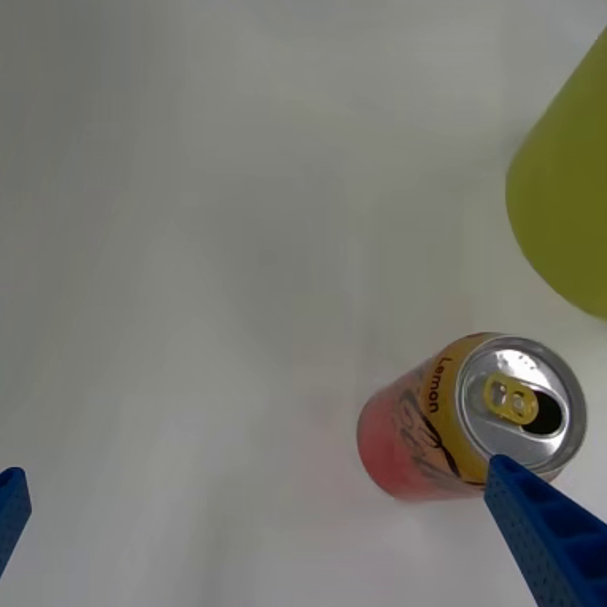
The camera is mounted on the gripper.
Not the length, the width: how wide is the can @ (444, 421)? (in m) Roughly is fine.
The width of the can @ (444, 421) is 0.06m.
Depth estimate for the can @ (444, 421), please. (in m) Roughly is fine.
The estimated depth of the can @ (444, 421) from the camera is 0.24m.
